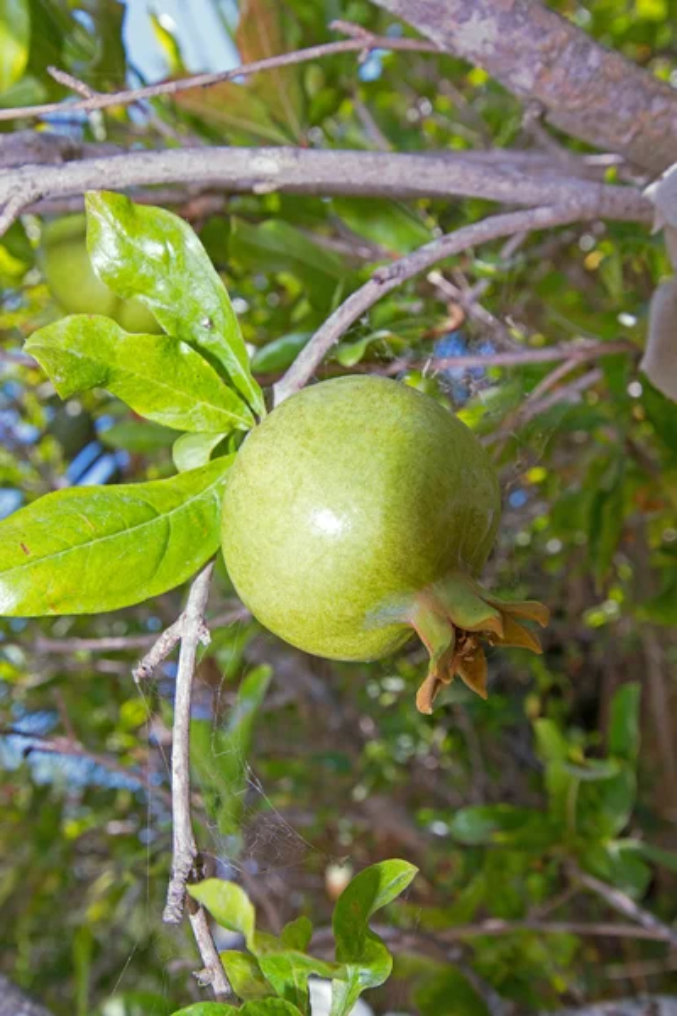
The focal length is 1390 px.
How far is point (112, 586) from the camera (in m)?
0.363
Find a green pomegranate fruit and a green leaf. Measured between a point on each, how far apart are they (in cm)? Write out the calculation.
Green pomegranate fruit: pixel (371, 529), depth ≈ 33.5 cm
Green leaf: pixel (139, 373), depth ≈ 38.3 cm
Offset across the image ≈ 7.6 cm
Depth offset = 38.3 - 33.5 = 4.8 cm
Straight-line distance = sqrt(offset across the image^2 + depth offset^2) = sqrt(7.6^2 + 4.8^2) = 9.0 cm
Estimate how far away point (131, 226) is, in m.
0.385
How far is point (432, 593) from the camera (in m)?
0.353
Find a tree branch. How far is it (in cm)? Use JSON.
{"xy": [183, 786], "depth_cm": 33.0}
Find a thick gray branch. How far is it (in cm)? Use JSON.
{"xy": [410, 271], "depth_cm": 40.2}
